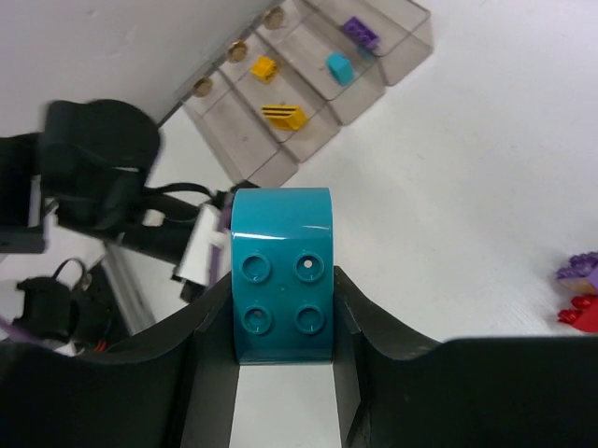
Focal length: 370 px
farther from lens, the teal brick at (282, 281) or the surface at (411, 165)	the surface at (411, 165)
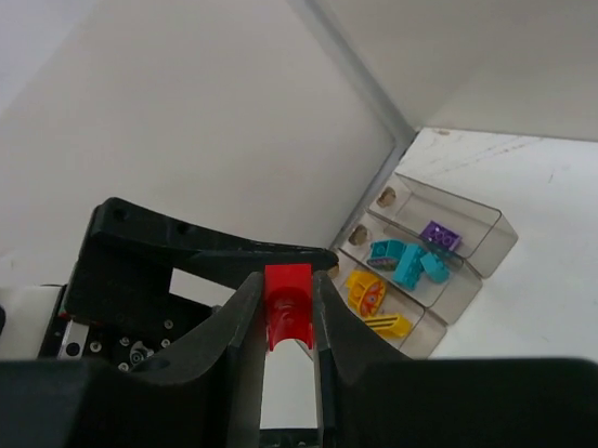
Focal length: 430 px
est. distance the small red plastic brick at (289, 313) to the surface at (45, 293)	13.1 cm
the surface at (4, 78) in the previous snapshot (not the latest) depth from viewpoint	55.3 cm
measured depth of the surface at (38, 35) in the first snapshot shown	54.2 cm
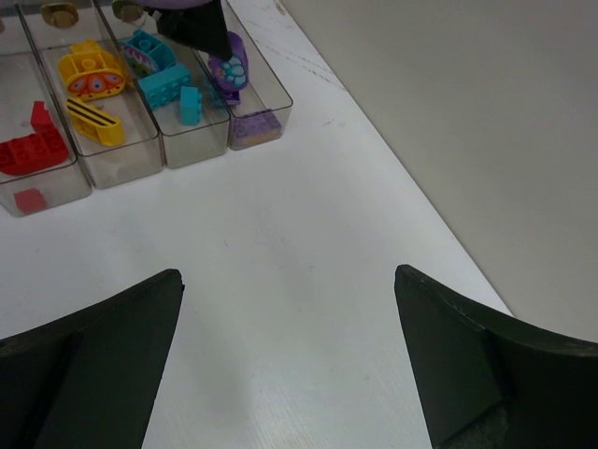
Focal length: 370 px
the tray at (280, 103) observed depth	46.1 cm
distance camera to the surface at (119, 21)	46.8 cm
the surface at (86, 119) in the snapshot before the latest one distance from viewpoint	61.1 cm
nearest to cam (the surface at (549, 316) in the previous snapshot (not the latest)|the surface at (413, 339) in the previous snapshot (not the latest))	the surface at (549, 316) in the previous snapshot (not the latest)
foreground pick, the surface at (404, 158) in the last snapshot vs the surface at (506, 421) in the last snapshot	the surface at (506, 421) in the last snapshot
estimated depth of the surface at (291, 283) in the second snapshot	13.7 cm
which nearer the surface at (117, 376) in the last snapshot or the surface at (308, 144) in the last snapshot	the surface at (117, 376) in the last snapshot
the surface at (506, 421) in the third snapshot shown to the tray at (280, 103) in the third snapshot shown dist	44.0 cm
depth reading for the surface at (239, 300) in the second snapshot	11.3 cm
